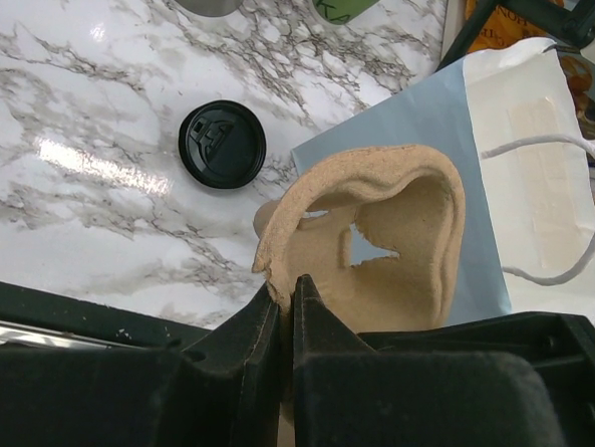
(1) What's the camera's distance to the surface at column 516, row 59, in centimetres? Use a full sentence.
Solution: The range from the camera to the surface at column 516, row 59 is 29.7 cm.
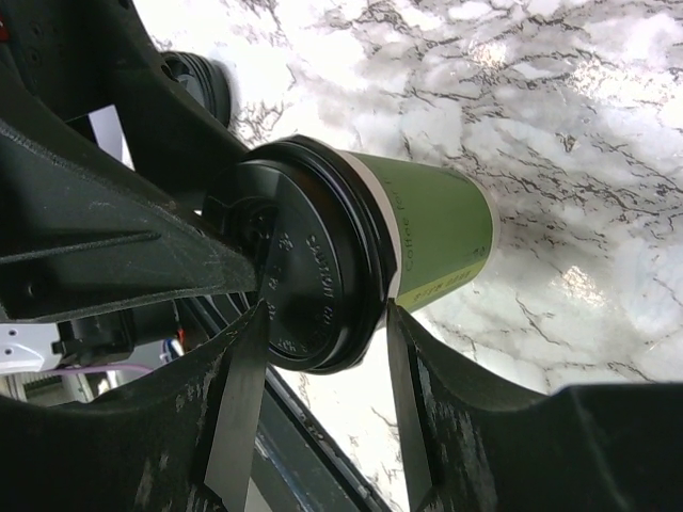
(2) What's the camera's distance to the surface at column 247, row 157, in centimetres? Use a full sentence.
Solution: The range from the camera to the surface at column 247, row 157 is 15.4 cm.
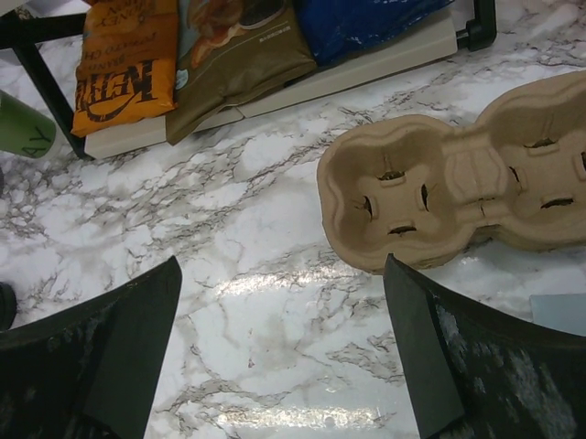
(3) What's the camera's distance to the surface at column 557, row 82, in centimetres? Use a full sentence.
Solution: The range from the camera to the surface at column 557, row 82 is 22.8 cm.
